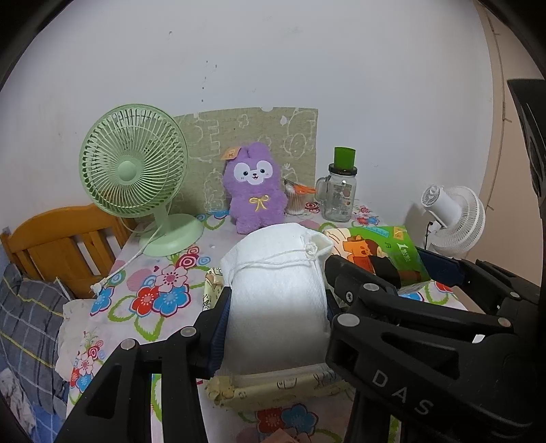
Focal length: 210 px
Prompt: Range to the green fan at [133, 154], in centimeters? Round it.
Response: 26 centimeters

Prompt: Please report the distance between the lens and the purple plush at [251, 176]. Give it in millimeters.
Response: 460 millimeters

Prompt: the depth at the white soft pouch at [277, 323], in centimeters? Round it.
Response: 9 centimeters

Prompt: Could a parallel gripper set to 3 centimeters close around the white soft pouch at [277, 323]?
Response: No

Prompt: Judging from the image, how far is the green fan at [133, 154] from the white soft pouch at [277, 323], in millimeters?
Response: 336 millimeters

